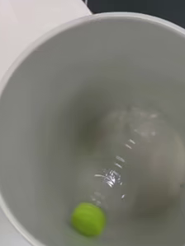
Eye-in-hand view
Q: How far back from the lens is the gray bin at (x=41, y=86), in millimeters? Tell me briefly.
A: Approximately 330 millimetres.
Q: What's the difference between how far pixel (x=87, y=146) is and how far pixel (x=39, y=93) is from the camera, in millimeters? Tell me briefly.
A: About 146 millimetres further away.
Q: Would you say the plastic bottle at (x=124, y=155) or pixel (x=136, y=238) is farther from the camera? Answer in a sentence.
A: The plastic bottle at (x=124, y=155) is further.
